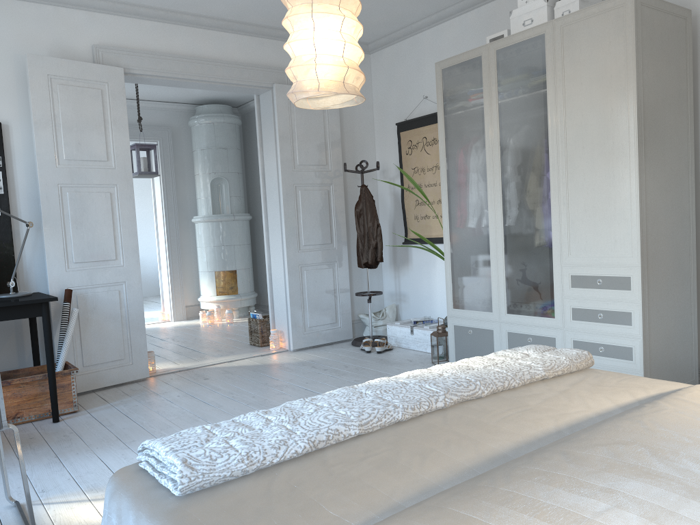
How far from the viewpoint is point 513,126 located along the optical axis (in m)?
6.33

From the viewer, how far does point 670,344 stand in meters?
3.38

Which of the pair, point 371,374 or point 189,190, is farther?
point 189,190

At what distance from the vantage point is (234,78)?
16.6ft

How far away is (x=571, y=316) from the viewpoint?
3.53 meters

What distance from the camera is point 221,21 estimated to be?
16.1 feet

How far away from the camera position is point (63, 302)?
4080 millimetres

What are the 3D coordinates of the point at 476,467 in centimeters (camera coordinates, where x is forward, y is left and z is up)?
(125, -26, -40)

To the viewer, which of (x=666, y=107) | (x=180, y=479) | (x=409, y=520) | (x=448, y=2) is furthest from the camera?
(x=448, y=2)

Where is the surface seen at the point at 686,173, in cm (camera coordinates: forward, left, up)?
(345, -191, 57)

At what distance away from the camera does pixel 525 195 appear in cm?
629

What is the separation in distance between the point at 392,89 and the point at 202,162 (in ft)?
9.96

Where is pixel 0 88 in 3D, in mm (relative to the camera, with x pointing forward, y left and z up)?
(4086, 2357, 1248)

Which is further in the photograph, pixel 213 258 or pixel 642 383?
pixel 213 258

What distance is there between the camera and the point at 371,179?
235 inches

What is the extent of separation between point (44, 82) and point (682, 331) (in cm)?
433

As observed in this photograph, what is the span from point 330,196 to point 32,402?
2.99 meters

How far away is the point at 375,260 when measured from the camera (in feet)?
17.8

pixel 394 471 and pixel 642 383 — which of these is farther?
pixel 642 383

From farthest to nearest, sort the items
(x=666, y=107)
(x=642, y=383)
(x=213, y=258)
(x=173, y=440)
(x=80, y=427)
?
(x=213, y=258)
(x=80, y=427)
(x=666, y=107)
(x=642, y=383)
(x=173, y=440)

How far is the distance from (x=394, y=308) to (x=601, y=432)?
4.62 meters

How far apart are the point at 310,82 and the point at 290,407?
1379 mm

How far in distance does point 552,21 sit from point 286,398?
2767 millimetres
